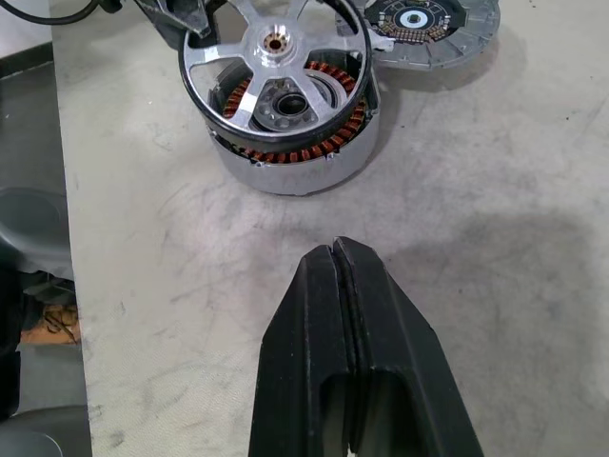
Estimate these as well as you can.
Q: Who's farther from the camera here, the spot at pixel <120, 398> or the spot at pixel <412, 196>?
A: spot at pixel <412, 196>
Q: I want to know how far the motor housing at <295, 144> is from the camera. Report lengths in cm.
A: 17.0
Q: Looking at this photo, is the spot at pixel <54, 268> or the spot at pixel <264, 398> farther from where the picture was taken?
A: spot at pixel <54, 268>
